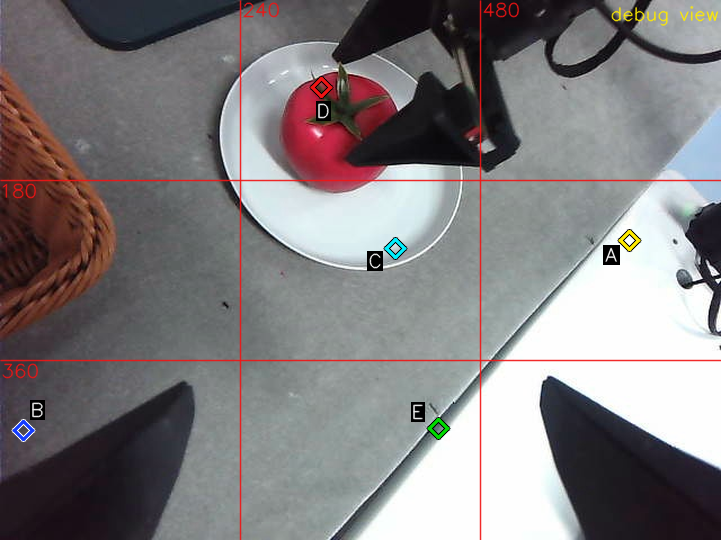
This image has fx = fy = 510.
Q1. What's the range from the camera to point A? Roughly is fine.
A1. 477 mm

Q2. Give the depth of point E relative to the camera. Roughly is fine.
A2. 357 mm

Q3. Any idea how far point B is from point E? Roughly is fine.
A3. 250 mm

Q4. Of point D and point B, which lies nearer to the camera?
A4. point B

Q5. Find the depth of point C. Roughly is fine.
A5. 384 mm

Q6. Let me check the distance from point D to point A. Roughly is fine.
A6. 319 mm

